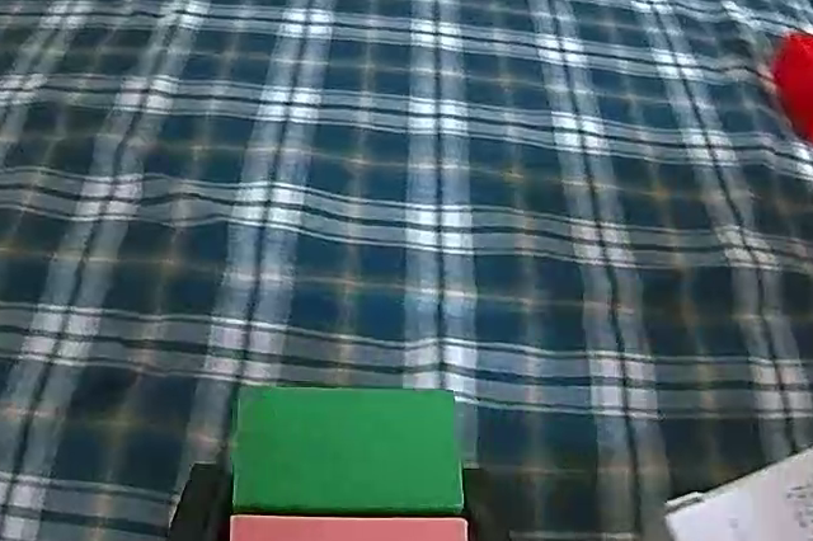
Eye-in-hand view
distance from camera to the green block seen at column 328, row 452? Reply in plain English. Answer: In this image, the depth of the green block seen at column 328, row 452 is roughly 10.8 centimeters.
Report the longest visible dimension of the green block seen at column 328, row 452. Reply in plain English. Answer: Based on the photo, the length of the green block seen at column 328, row 452 is estimated at 3.2 centimeters.
